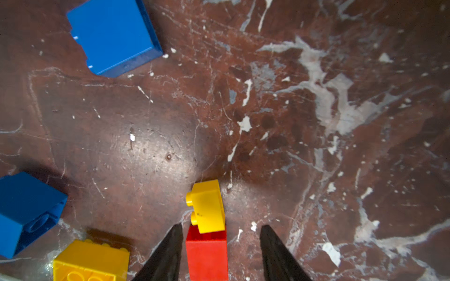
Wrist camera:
- From the camera's view, to sweep the blue lego at (31, 202) away from the gripper, do you sweep to the right?
Options: no | yes
- no
- A tray lid slides in from the camera's right side. Which is hidden first: the small yellow lego at (204, 198) or the blue lego at (31, 202)?
Options: the blue lego | the small yellow lego
- the small yellow lego
